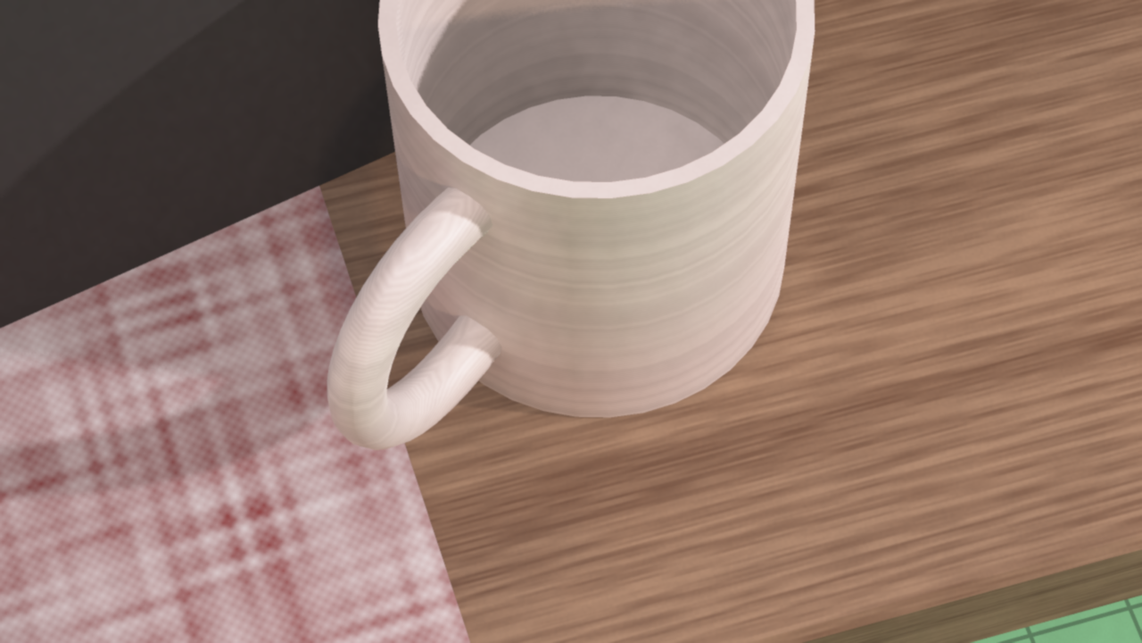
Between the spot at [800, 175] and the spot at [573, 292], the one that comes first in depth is the spot at [573, 292].
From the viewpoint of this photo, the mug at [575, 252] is 40.5 centimetres away.
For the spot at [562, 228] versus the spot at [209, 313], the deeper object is the spot at [209, 313].
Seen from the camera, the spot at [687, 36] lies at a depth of 46.2 centimetres.
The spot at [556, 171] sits 47.9 centimetres from the camera.
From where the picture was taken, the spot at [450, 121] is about 46.8 centimetres away.
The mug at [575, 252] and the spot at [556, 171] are 7.7 centimetres apart.
